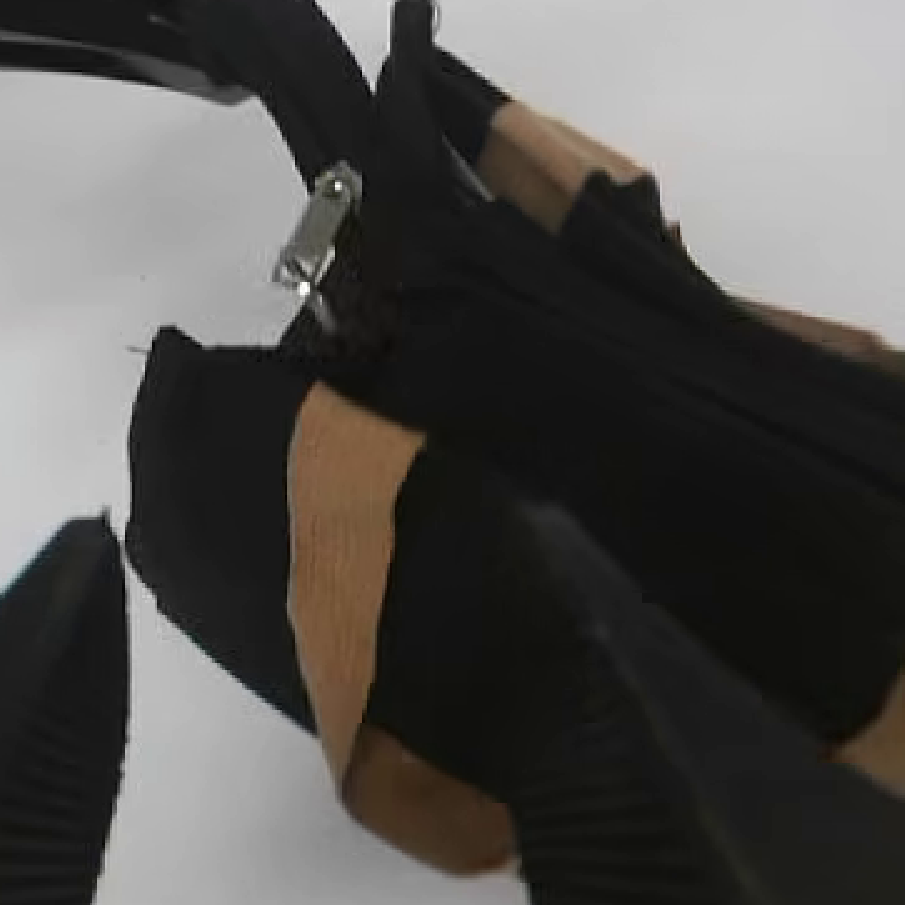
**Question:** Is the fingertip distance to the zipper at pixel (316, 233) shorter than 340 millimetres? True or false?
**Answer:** True.

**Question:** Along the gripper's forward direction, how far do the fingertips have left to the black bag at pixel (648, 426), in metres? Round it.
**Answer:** Around 0.12 metres.

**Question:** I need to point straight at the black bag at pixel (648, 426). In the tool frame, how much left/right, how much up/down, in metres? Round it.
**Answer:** 0.07 metres to the right and 0.04 metres down.

